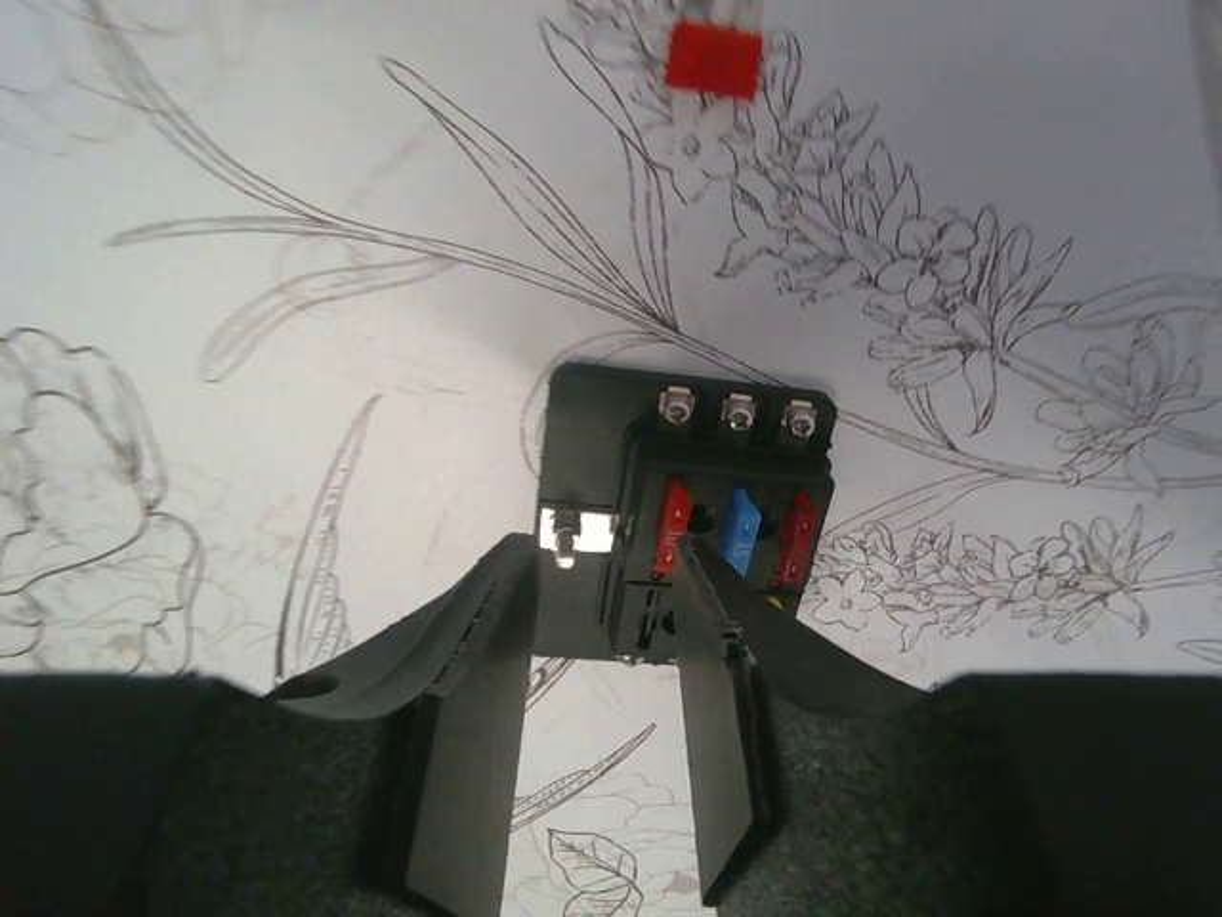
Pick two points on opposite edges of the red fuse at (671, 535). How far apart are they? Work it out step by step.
Actual size ~ 2.2 cm
Edges: (663, 576), (682, 487)
Apparent size = sqrt((682 - 663)**2 + (576 - 487)**2) = 91 px
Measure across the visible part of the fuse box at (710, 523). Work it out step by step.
Actual size ~ 6.9 cm
Edges: (538, 507), (818, 534)
Apparent size = sqrt((818 - 538)**2 + (534 - 507)**2) = 281 px
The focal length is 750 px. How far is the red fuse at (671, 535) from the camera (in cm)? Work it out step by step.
Depth = focal length * actual size / apparent size = 750 * 2.2 / 91 = 18.1 cm
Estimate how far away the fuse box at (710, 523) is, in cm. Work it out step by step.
Depth = focal length * actual size / apparent size = 750 * 6.9 / 281 = 18.4 cm
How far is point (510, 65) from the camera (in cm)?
15.1
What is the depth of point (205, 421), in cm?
18.1
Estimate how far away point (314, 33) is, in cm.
14.6
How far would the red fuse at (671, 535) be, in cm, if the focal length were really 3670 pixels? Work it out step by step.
Depth = focal length * actual size / apparent size = 3670 * 2.2 / 91 = 88.7 cm
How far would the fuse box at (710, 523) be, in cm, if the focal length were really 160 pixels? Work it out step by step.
Depth = focal length * actual size / apparent size = 160 * 6.9 / 281 = 3.9 cm
